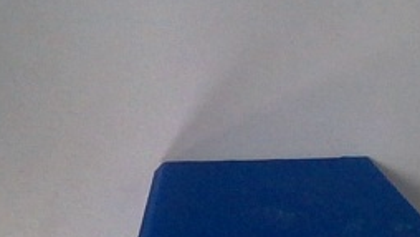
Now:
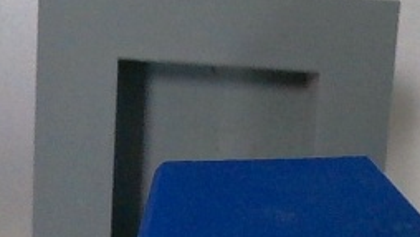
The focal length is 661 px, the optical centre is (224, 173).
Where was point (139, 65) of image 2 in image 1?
out of view
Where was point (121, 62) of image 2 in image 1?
out of view
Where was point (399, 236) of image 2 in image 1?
on the gripper
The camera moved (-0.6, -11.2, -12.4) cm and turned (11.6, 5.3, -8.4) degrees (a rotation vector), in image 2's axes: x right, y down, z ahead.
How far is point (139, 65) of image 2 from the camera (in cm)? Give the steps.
In image 1: out of view, so can't triangulate
Depth by eye ≈ 16.7 cm
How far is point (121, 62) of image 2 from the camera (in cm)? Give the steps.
In image 1: out of view, so can't triangulate
Depth by eye ≈ 16.1 cm
